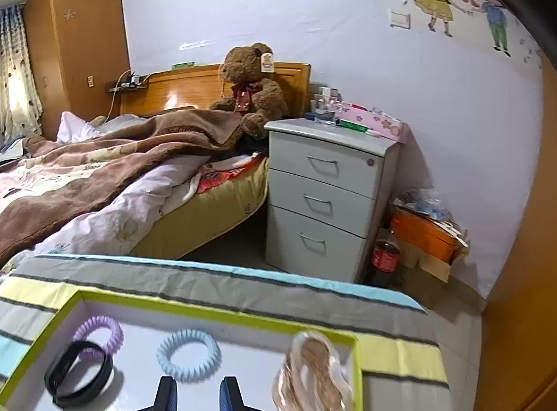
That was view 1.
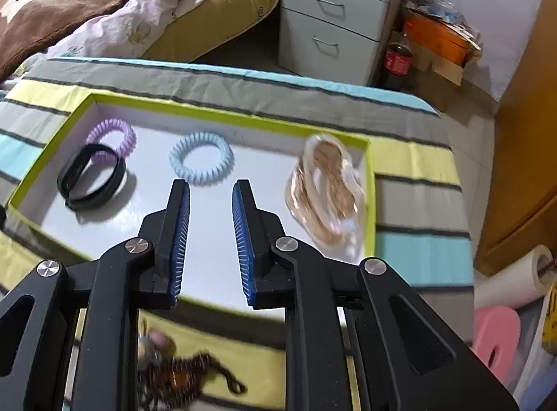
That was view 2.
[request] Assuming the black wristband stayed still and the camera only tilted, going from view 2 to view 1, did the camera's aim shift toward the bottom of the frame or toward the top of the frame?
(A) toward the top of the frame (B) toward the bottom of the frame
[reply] A
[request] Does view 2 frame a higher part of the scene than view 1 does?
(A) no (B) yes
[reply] A
